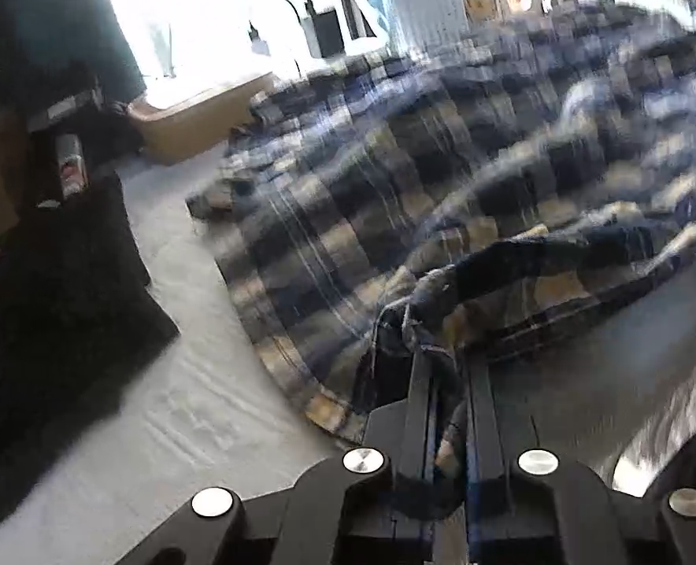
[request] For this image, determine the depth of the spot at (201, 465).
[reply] 6.3 inches
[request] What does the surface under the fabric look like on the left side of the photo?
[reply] It is a pale, whitish surface with some wrinkles or creases.
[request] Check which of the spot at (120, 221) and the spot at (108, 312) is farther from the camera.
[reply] the spot at (120, 221)
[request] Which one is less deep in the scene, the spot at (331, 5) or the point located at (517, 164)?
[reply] the point located at (517, 164)
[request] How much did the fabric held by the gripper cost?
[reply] Can't tell from the photo.
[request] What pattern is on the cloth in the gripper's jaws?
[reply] It has a plaid pattern.
